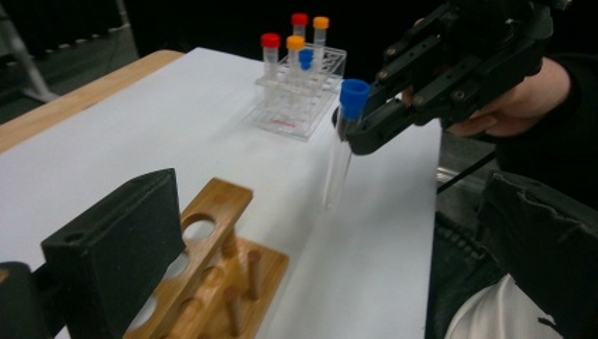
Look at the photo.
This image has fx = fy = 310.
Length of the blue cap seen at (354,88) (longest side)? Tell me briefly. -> About 2.4 cm.
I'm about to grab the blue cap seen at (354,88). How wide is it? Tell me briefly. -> About 1.4 cm across.
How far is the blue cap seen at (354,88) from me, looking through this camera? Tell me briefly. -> 18.3 cm, roughly.
